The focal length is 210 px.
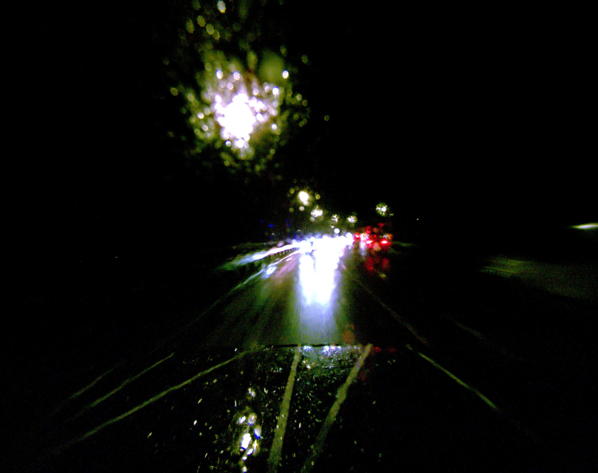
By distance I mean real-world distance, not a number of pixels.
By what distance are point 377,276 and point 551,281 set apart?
494cm

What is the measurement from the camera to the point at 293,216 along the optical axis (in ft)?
123

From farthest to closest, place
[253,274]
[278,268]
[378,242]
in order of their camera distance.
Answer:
1. [378,242]
2. [278,268]
3. [253,274]

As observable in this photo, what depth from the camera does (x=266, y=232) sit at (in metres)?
36.3

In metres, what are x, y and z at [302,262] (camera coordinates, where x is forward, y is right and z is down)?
(13.48, 0.13, 1.52)

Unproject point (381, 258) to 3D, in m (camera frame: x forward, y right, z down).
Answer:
(15.85, 6.12, 1.44)

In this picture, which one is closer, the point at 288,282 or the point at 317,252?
the point at 288,282

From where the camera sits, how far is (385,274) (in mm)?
8437

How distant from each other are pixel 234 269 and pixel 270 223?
30.3m

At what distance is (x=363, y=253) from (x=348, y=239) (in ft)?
162

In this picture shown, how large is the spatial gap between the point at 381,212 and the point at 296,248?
135 feet

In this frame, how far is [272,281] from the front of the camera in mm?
7995

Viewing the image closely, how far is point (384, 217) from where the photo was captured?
68441 mm

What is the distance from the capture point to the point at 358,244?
105 ft

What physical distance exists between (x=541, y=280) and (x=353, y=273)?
5.72 metres

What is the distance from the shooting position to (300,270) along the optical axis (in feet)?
32.9

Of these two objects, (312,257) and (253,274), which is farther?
(312,257)

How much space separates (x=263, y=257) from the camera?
38.6 feet

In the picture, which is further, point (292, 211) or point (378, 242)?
point (292, 211)

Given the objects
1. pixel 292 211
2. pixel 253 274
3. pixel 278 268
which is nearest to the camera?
pixel 253 274

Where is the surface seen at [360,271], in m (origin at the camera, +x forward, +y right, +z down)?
(9.22, 2.67, 1.45)

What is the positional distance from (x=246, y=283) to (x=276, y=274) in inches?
85.1

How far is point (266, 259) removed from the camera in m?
13.5
